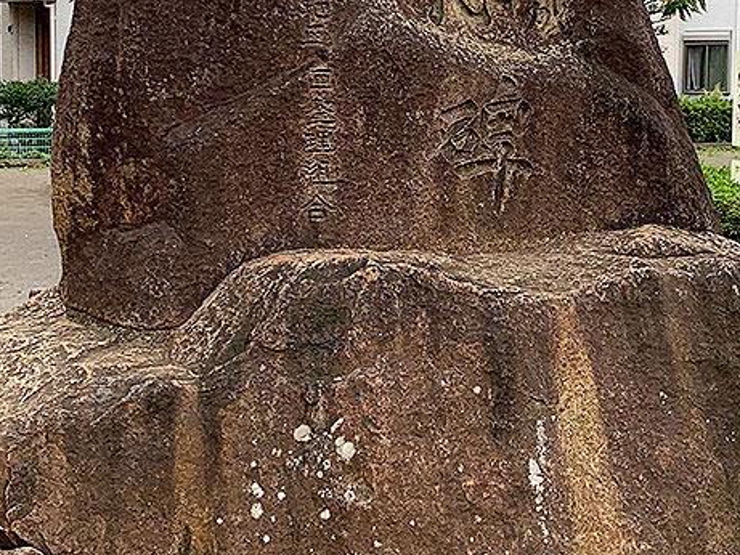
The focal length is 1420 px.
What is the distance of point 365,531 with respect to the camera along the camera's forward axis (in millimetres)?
3841

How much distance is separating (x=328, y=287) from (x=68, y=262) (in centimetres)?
110

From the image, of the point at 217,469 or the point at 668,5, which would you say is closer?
the point at 217,469

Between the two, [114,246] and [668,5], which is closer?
[114,246]

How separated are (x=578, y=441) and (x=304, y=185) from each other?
114cm

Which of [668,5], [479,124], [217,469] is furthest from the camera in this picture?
[668,5]

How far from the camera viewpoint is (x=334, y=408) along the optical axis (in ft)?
12.5

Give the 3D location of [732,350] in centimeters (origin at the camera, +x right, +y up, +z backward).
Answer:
(105, -21, -413)

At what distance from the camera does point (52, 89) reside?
2818 centimetres

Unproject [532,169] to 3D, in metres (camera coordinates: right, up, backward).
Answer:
(0.52, 0.35, -4.57)

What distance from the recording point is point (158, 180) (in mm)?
4345

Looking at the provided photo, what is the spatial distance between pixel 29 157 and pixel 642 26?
72.9 ft

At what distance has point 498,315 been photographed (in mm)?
3940

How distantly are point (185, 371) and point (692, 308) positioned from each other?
1.46 m

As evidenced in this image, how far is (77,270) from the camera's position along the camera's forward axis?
4.53 metres

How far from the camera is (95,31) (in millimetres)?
4425

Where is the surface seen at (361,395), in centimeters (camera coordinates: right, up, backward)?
(-2, -31, -384)

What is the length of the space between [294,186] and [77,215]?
70 centimetres

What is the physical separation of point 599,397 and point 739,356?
1.51 feet

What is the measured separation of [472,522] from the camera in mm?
3885

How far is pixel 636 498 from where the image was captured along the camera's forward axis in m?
3.98

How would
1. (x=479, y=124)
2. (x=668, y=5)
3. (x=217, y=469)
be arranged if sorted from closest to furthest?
(x=217, y=469) < (x=479, y=124) < (x=668, y=5)

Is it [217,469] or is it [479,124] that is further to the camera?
[479,124]
